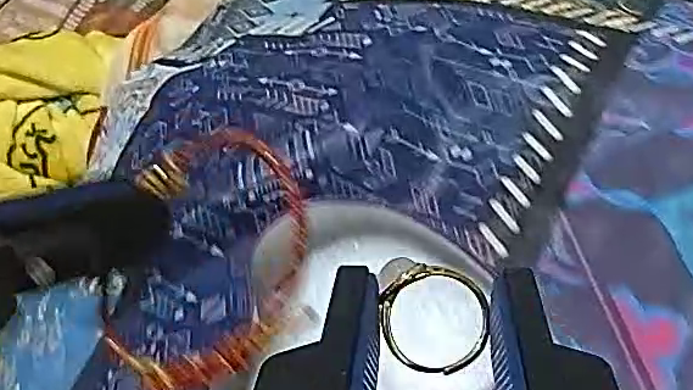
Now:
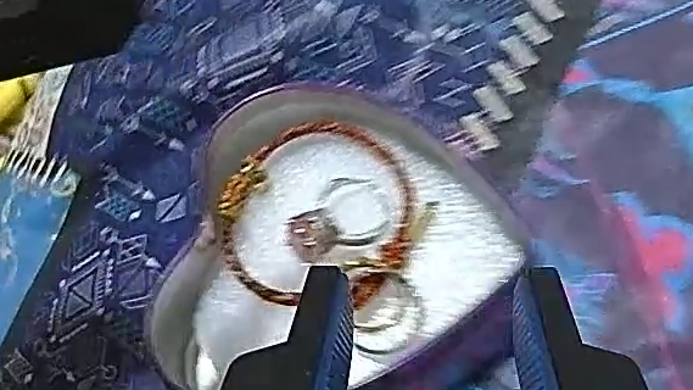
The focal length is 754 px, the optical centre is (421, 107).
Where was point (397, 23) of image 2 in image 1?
[416, 144]
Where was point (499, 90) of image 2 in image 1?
[510, 204]
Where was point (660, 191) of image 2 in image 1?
[653, 286]
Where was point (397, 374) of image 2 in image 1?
out of view
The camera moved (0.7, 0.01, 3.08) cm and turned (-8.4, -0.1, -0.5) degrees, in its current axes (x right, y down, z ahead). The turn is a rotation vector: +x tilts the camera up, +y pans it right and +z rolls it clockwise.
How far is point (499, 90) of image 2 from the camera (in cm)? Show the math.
Match in image 1: (510, 204)
Lens distortion: small
Corrected for the turn = (510, 204) rotated by (8.4, 0.1, 0.5) degrees = (510, 94)
Parallax in x = 510 − 499 = 11 px
Pixels from centre = 510 − 421 = 89 px
Depth = (focal length × move right − pixels from centre × move ahead) ÷ parallax = (754 × 0.7 − 89 × 3.08) ÷ 11 = (527.8 − 274.12) ÷ 11 = 253.68 ÷ 11 = 23.1 cm
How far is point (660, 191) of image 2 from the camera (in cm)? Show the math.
Match in image 1: (653, 286)
Lens distortion: too large to triangulate
Depth ≈ 20.7 cm
